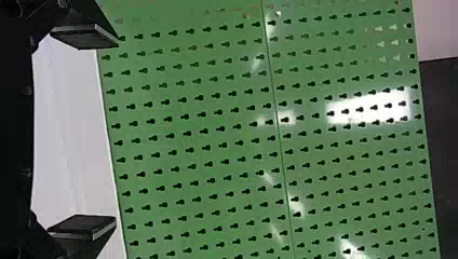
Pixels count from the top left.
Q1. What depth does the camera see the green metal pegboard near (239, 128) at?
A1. Around 0.712 m.

